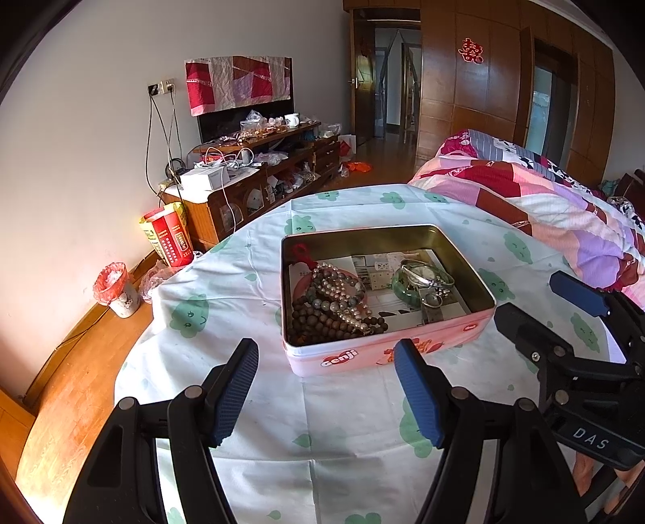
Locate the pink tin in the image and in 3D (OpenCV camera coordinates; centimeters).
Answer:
(387, 351), at (5.1, 6.0, 19.2)

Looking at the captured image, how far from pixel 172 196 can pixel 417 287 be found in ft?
4.435

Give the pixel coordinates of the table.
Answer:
(226, 282)

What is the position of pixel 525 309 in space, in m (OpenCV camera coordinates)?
(0.249, 0.040, 0.233)

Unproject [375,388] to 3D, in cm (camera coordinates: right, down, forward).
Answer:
(4.2, 9.2, 19.0)

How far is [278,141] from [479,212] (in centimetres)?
153.2

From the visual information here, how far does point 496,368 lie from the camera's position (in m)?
0.189

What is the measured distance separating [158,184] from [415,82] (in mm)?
3798

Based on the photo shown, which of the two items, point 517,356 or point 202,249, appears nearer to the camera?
point 517,356

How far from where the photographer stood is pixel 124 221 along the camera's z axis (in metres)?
1.001

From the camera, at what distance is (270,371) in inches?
7.89

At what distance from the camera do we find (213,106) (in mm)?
1050

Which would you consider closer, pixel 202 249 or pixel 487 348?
pixel 487 348

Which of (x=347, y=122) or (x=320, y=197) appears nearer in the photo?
(x=320, y=197)

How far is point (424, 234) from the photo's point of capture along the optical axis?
0.303m

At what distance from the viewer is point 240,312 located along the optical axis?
24.6 cm

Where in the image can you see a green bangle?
(403, 282)

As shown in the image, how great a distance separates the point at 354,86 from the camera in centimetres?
240.0

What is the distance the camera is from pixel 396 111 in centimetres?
396.8

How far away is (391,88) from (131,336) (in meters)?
5.336
